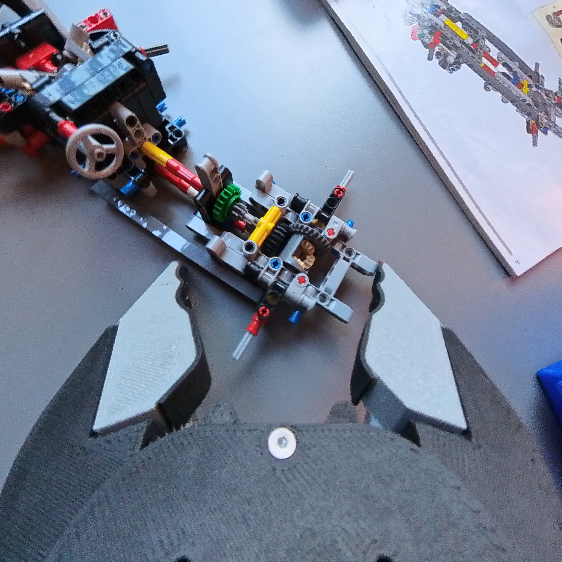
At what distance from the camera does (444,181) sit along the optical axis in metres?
0.17

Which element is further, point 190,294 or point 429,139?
point 429,139

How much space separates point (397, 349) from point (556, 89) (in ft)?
0.88

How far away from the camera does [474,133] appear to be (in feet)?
0.57

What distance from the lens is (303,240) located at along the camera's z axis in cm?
12.9

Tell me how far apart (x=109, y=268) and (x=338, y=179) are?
0.16 metres

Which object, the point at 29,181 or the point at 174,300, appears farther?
the point at 29,181

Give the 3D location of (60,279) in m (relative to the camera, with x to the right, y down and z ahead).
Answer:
(-0.131, -0.001, 0.140)

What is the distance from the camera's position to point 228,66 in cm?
16.9

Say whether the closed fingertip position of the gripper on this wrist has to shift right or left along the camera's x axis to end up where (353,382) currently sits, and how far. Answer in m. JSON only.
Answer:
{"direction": "right", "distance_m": 0.025}

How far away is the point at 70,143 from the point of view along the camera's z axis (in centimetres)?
10.7

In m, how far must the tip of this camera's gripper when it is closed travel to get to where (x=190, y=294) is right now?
0.06

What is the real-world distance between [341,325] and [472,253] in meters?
0.11

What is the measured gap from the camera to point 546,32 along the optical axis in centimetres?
19.1

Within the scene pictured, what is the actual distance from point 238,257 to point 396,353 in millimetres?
84

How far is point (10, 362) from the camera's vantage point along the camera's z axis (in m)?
0.13

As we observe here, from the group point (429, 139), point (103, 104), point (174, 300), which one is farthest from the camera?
point (429, 139)

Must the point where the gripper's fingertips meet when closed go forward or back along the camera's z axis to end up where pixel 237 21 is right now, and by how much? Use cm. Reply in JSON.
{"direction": "forward", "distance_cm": 2.3}

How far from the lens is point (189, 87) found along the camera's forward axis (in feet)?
0.54

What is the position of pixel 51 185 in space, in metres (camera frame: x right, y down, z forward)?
(-0.143, -0.060, 0.147)

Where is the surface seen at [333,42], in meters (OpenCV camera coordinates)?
(0.040, -0.182, 0.180)

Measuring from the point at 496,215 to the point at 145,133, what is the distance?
0.23m

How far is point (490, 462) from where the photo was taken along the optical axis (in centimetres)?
5.1

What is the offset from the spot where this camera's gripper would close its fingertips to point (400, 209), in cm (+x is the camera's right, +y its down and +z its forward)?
(8.3, -3.6, 1.1)

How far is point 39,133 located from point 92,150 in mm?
61

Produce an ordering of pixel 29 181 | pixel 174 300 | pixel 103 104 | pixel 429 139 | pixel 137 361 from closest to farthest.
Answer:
1. pixel 137 361
2. pixel 174 300
3. pixel 103 104
4. pixel 29 181
5. pixel 429 139

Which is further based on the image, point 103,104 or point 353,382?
point 103,104
